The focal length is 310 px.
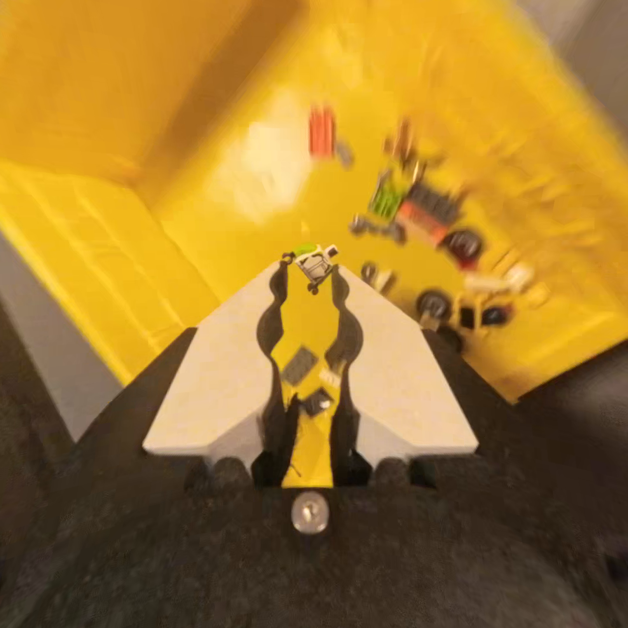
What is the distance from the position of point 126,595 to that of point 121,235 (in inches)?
8.78

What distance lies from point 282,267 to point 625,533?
27.7 cm

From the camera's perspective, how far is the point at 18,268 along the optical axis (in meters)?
0.31

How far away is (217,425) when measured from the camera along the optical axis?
0.07 m

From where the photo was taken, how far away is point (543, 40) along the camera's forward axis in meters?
0.16

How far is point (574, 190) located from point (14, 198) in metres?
0.27

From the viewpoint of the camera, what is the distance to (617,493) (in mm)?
205

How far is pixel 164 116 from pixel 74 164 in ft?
0.23

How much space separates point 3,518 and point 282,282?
8.261 ft

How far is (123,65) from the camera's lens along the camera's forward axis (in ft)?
0.59

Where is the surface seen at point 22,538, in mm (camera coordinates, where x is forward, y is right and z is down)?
(1680, -1513, 1153)

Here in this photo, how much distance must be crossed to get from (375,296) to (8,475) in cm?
233.0

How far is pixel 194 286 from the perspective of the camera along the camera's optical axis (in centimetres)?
24.0

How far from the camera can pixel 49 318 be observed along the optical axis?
0.31 meters

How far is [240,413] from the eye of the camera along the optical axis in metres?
0.07

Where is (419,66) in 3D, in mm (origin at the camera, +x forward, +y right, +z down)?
(135, 47, -111)

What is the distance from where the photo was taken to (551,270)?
16.3cm

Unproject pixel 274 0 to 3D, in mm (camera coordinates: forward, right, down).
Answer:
(190, -25, -202)
